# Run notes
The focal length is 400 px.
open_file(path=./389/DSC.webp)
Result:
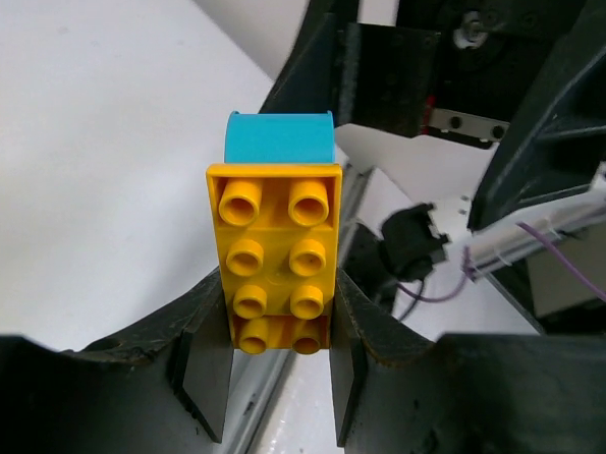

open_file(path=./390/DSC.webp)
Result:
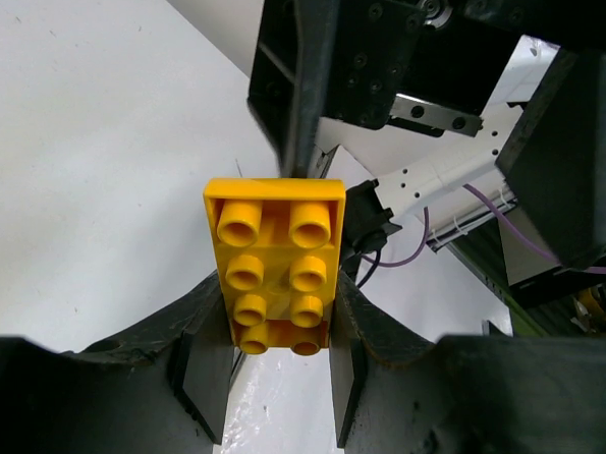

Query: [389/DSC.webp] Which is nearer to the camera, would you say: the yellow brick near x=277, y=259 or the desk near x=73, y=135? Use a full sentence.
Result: Of the yellow brick near x=277, y=259 and the desk near x=73, y=135, the shallower in depth is the yellow brick.
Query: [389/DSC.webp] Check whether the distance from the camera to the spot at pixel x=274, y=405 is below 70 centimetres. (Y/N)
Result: Y.
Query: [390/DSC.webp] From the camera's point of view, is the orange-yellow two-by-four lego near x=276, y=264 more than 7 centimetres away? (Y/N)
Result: Y.
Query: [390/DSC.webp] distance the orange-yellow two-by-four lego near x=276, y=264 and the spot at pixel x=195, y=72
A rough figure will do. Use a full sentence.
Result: The distance separating the orange-yellow two-by-four lego near x=276, y=264 and the spot at pixel x=195, y=72 is roughly 65 centimetres.
